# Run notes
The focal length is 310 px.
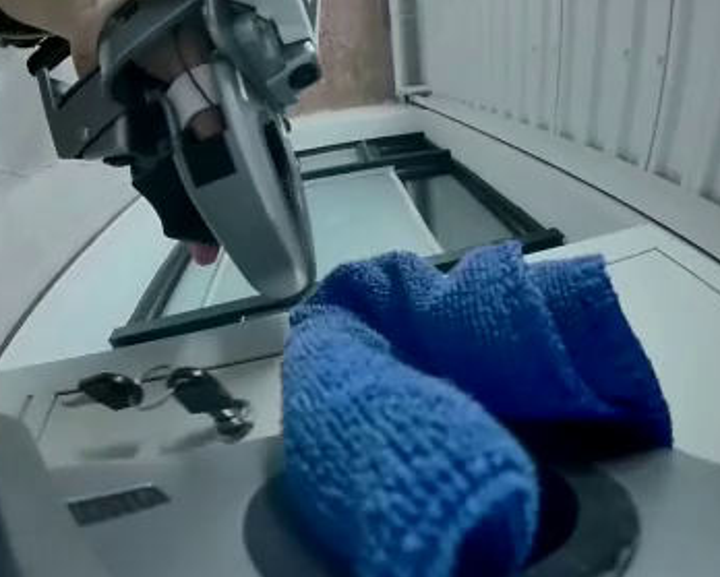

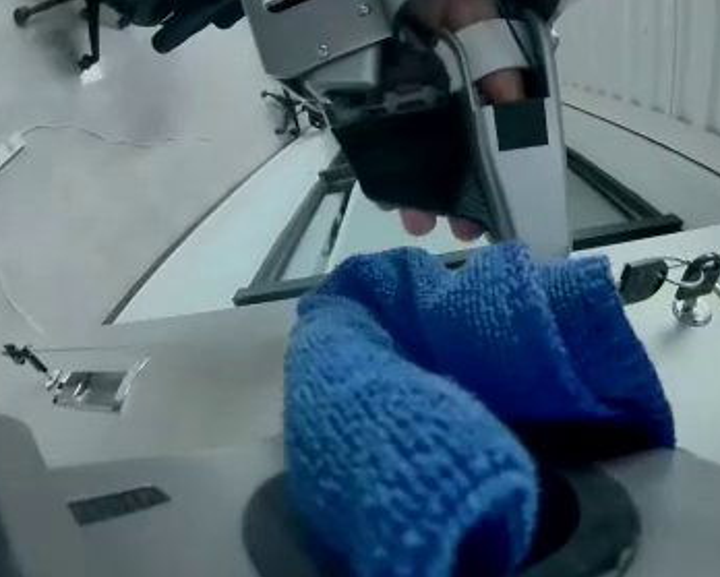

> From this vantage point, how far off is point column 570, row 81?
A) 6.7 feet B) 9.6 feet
A
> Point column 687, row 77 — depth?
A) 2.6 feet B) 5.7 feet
A
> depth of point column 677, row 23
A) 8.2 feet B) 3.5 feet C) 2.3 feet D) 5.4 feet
C
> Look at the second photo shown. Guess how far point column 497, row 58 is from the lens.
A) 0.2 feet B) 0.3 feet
B
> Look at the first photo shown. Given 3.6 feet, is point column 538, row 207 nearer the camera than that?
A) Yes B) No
B
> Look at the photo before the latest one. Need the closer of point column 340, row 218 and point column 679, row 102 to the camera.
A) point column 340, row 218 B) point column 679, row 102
B
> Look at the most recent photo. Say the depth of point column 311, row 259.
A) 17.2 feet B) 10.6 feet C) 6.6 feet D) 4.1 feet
C
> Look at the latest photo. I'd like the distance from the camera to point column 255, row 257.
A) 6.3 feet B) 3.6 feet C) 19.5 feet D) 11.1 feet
A
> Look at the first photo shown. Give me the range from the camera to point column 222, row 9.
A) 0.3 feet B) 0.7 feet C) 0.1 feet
A
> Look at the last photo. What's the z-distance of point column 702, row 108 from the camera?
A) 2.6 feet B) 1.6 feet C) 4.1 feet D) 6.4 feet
A
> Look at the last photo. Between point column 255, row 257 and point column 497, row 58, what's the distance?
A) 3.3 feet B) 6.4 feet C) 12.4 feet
B
